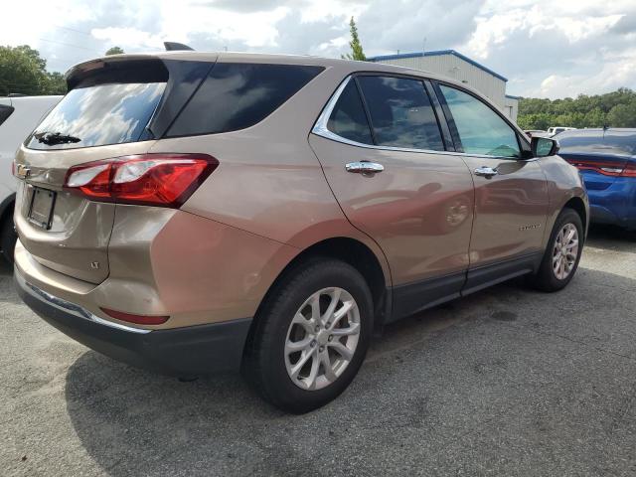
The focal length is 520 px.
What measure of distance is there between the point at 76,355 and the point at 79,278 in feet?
4.01

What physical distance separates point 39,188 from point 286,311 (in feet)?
4.38

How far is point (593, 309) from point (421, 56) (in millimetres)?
32422

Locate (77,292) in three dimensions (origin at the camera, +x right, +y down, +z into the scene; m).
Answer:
(-1.03, 0.23, 2.23)

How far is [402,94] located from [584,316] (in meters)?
2.33

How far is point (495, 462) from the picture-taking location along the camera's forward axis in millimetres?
2250

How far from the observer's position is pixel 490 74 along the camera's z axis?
40312 millimetres

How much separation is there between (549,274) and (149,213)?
363 centimetres

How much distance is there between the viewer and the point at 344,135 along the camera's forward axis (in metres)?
2.66

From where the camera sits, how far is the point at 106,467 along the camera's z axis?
220 centimetres

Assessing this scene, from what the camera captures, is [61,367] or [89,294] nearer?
[89,294]

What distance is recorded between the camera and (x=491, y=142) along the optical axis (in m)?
3.78

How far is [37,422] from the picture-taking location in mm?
2518

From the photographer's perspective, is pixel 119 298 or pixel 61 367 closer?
pixel 119 298

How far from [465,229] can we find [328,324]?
4.17 feet

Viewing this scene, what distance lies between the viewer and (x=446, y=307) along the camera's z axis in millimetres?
4227

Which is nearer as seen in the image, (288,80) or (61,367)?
(288,80)

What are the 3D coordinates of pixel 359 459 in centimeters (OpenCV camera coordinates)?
(18, 97, 227)

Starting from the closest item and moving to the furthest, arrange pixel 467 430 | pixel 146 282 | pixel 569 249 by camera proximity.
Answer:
pixel 146 282 → pixel 467 430 → pixel 569 249

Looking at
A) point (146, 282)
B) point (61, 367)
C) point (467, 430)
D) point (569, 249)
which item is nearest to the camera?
point (146, 282)

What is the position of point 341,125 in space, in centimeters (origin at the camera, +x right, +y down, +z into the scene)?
(12, -58, 267)

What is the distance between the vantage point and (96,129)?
91.4 inches

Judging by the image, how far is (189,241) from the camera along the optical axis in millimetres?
2037
